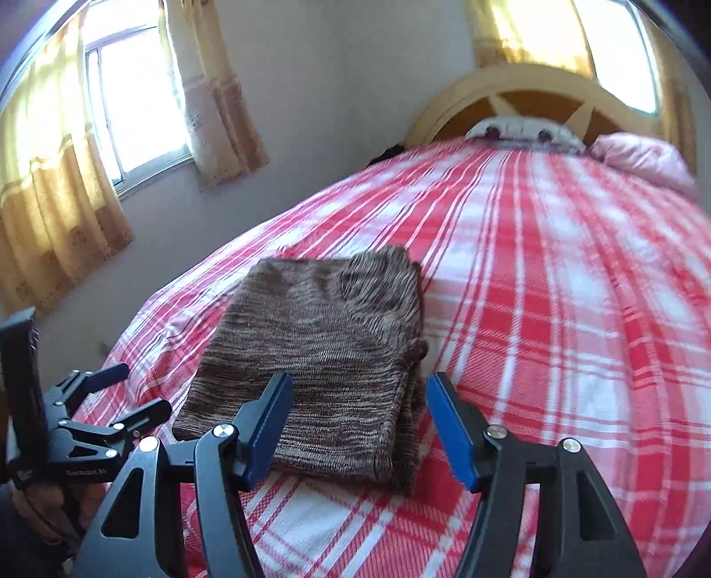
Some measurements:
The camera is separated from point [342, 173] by 1907 mm.
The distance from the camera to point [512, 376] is 186 mm.
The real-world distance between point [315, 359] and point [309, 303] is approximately 74 mm.
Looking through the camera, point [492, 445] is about 67 mm away.
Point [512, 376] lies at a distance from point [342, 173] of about 2041 mm.
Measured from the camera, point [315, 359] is 201 mm away.
